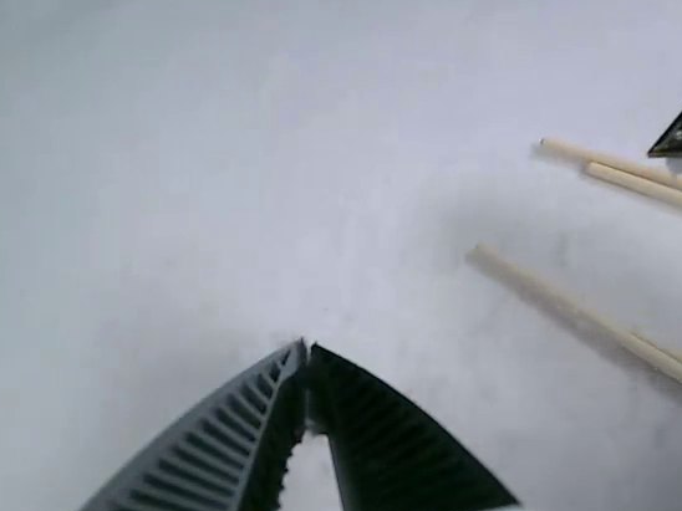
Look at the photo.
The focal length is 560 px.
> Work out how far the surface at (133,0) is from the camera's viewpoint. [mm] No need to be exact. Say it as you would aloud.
Three hundred twelve millimetres
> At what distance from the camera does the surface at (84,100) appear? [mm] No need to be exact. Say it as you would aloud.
Two hundred seventy-nine millimetres
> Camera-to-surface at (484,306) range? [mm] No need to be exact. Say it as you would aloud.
Two hundred one millimetres
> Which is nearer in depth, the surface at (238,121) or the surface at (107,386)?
The surface at (107,386)
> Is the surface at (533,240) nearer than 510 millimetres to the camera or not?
Yes
